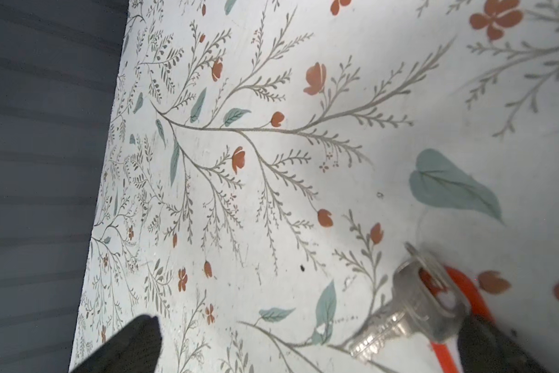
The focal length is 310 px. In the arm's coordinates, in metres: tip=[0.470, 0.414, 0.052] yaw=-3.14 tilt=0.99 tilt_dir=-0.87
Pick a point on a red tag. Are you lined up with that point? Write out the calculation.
Red tag: at (446, 358)
Where the gripper would land if it went straight down: (374, 309)
Offset right in the image ≈ 0.027 m
Offset up in the image ≈ -0.010 m
Image right, in the arm's axes = (cos(yaw), sin(yaw)) = (cos(-3.14), sin(-3.14)) = (-1.000, -0.002)
Image up, in the arm's axes = (-sin(yaw), cos(yaw)) = (0.002, -1.000)
Move = offset right × image right + offset up × image up = 0.027 × (-1.000, -0.002) + (-0.010) × (0.002, -1.000) = (-0.027, 0.010) m
New position = tip + move = (0.470, 0.414) + (-0.027, 0.010) = (0.443, 0.424) m
Length of the move = √((-0.027)² + 0.010²) = 0.029 m
Lined up (within 0.02 m)? 0.029 ≥ 0.02, so no
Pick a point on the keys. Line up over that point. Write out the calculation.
Keys: at (406, 311)
Where the gripper would land if it went straight down: (374, 309)
Offset right in the image ≈ 0.014 m
Offset up in the image ≈ 0.001 m
Image right, in the arm's axes = (cos(yaw), sin(yaw)) = (cos(-3.14), sin(-3.14)) = (-1.000, -0.002)
Image up, in the arm's axes = (-sin(yaw), cos(yaw)) = (0.002, -1.000)
Move = offset right × image right + offset up × image up = 0.014 × (-1.000, -0.002) + 0.001 × (0.002, -1.000) = (-0.014, -0.001) m
New position = tip + move = (0.470, 0.414) + (-0.014, -0.001) = (0.456, 0.413) m
Length of the move = √((-0.014)² + (-0.001)²) = 0.014 m
Lined up already (within 0.02 m)? 0.014 < 0.02, so yes
